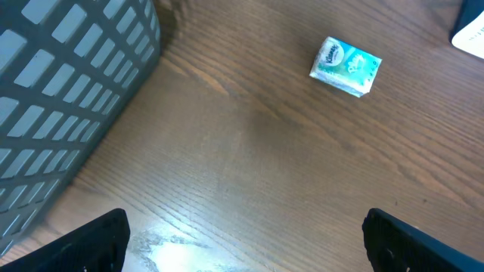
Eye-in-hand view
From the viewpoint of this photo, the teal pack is 31 cm away.
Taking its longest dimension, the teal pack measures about 7 cm.
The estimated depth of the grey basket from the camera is 18 cm.
